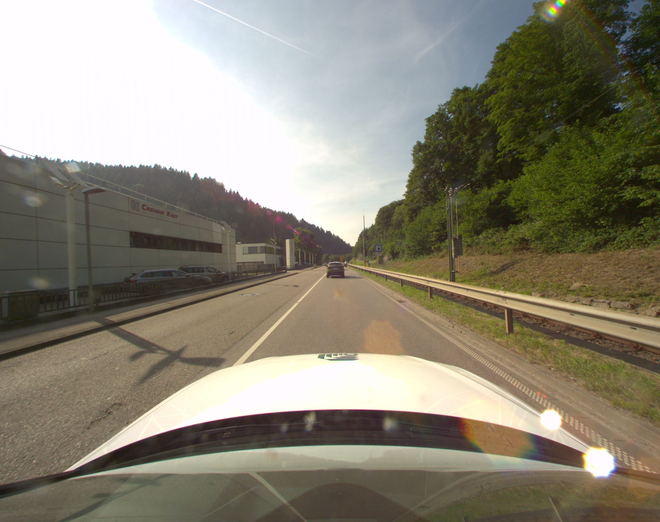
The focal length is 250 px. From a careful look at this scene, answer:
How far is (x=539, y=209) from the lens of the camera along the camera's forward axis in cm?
1695

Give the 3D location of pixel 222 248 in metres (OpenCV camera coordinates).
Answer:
(-15.48, -1.54, 34.13)

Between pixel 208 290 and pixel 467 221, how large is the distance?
27533 mm

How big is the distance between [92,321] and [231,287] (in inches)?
320

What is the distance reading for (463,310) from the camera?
22.0 ft

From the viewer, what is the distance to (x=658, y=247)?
10.6 m

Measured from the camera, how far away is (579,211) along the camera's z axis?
1440 centimetres

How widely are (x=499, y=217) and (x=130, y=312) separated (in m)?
31.6

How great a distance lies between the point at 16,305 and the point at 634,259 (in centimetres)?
2080

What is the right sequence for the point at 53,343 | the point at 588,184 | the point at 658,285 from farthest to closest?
the point at 588,184
the point at 658,285
the point at 53,343

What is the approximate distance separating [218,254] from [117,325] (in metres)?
28.3

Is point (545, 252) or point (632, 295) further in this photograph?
point (545, 252)

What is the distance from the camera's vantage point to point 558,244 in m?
15.7

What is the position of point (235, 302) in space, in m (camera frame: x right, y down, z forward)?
(-3.89, 1.66, 9.74)

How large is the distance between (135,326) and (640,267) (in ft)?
57.0

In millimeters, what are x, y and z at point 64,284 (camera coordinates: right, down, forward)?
(-15397, 1409, 14051)

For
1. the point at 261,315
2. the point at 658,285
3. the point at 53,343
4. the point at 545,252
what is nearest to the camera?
the point at 53,343

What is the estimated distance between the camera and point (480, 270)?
2034 cm

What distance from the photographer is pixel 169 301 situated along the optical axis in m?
9.70

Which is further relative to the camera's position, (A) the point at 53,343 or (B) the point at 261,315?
(B) the point at 261,315

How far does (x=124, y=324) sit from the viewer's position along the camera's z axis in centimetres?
628

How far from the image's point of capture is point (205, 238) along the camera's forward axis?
29197 mm
